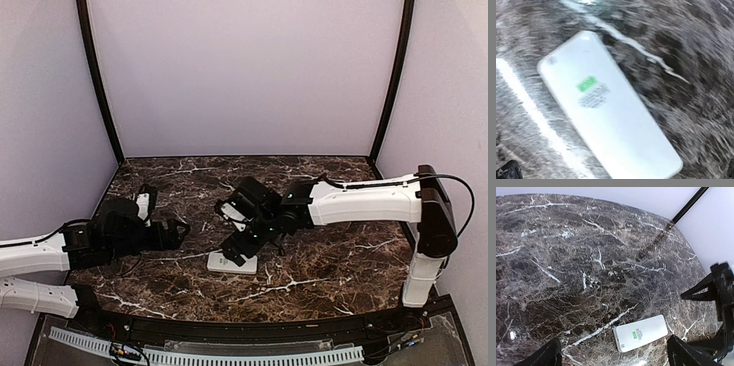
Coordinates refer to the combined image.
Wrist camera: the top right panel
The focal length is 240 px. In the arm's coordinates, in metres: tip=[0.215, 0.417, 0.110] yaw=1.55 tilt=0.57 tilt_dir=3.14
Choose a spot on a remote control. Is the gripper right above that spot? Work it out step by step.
Remote control: pixel (611, 111)
Where the gripper would land: (623, 137)
Gap right in the image: about -0.010 m
Gap up in the image: about 0.020 m
Image right, in the arm's axes = (cos(yaw), sin(yaw)) = (cos(1.55), sin(1.55)) = (0.021, 1.000)
Image up, in the arm's axes = (-sin(yaw), cos(yaw)) = (-1.000, 0.021)
Move = gap right * image right + gap up * image up = -0.010 * (0.021, 1.000) + 0.020 * (-1.000, 0.021) = (-0.020, -0.010) m
Goal = tip + move = (0.215, 0.417) + (-0.020, -0.010) = (0.195, 0.407) m
Distance to move = sqrt((-0.020)^2 + (-0.010)^2) = 0.022 m
Lined up (within 0.02 m)? 0.022 >= 0.02, so no
